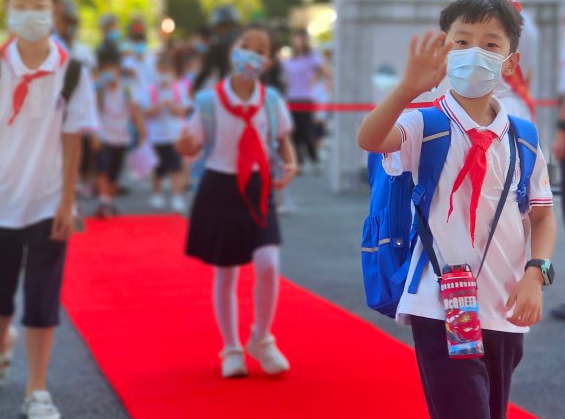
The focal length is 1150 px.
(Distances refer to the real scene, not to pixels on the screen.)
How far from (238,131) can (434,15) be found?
307 inches

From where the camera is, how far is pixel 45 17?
4613 mm

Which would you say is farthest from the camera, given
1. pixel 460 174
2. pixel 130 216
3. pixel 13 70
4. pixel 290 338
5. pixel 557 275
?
pixel 130 216

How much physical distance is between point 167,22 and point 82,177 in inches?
1876

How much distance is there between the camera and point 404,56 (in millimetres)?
12626

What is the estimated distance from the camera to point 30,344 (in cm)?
478

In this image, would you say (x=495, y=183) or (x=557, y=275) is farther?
(x=557, y=275)

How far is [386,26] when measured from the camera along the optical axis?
495 inches

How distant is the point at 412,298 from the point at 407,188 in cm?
29

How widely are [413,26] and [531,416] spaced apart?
8.54m

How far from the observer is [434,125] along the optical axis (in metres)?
2.96

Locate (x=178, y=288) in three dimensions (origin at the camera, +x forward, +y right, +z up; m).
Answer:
(7.28, -0.66, -0.50)

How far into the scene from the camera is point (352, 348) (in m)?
5.66

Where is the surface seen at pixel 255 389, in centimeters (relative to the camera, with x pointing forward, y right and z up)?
(498, -12, -78)

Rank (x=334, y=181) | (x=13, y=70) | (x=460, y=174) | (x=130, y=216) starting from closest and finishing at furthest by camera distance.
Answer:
(x=460, y=174)
(x=13, y=70)
(x=130, y=216)
(x=334, y=181)

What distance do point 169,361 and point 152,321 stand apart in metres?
0.89

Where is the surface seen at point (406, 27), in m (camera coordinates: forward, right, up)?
(12.65, 1.38, 2.02)

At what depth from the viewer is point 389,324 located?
6.32 meters

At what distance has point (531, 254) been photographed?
3.08 metres

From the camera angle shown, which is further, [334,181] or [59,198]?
[334,181]

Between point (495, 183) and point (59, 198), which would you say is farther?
point (59, 198)

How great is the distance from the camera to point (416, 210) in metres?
3.00

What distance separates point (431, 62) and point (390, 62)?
9.91 m
